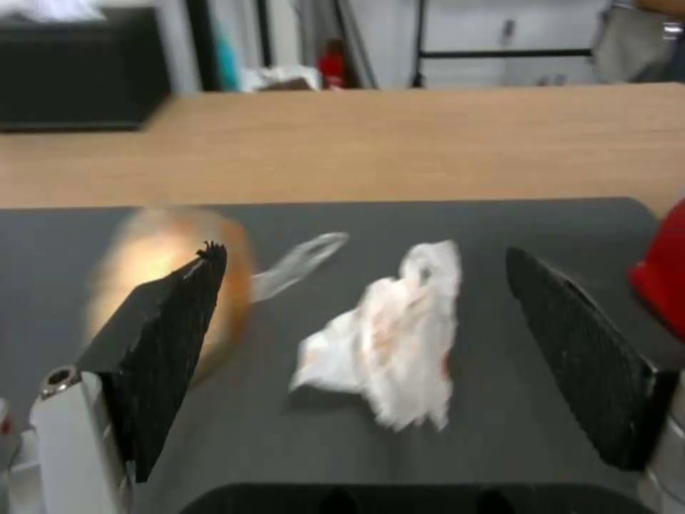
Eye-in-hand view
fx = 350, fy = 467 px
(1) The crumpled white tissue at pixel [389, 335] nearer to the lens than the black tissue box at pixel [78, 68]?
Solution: Yes
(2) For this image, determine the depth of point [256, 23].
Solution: 1182 mm
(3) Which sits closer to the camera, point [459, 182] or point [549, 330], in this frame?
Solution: Point [549, 330]
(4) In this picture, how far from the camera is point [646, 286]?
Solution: 236 mm
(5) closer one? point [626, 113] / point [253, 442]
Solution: Point [253, 442]
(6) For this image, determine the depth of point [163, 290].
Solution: 92 mm
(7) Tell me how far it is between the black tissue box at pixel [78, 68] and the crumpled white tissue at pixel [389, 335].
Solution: 464 mm
